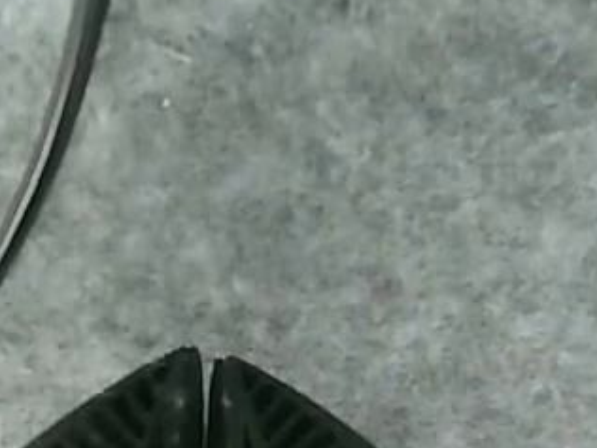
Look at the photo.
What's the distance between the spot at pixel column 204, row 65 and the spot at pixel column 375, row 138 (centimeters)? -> Somewhere around 2.6 cm.
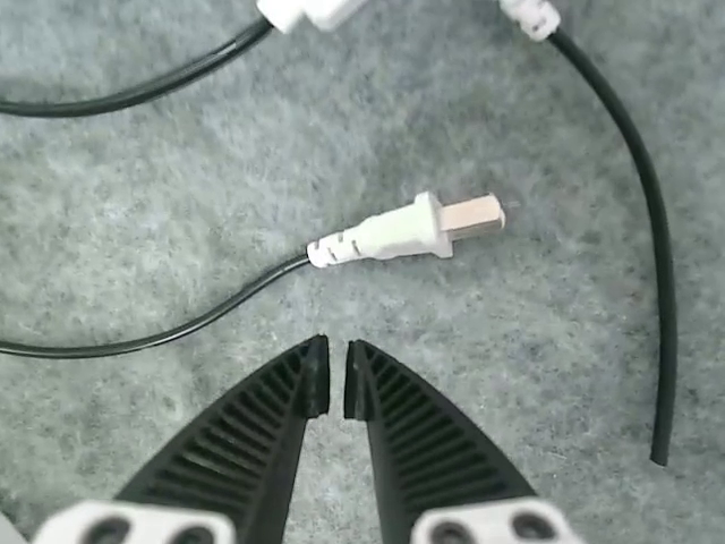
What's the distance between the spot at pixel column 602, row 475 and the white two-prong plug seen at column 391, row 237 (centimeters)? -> Somewhere around 10.1 cm.
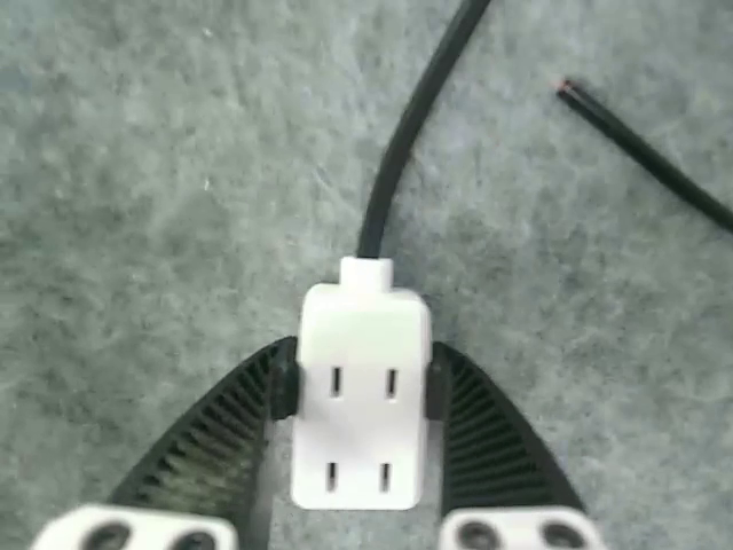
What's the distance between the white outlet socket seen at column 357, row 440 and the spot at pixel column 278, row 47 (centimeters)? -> Somewhere around 8.9 cm.
